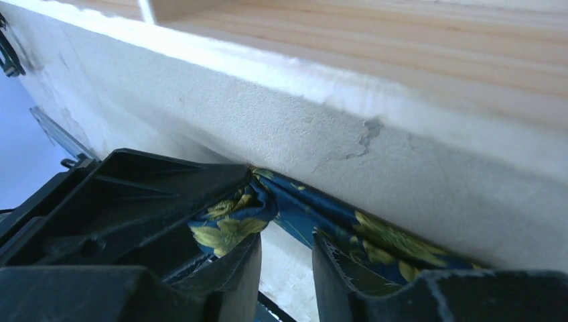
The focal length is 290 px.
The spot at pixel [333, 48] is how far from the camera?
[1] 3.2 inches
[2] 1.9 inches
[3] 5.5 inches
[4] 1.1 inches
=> 2
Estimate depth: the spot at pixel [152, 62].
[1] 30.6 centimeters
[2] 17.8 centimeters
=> 2
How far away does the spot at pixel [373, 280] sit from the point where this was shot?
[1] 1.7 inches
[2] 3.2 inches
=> 2
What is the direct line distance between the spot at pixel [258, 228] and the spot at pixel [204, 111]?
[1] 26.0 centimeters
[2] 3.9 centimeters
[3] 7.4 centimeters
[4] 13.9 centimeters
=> 3
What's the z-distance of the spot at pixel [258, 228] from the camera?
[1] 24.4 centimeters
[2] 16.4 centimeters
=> 2
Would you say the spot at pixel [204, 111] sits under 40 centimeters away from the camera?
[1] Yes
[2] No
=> 1
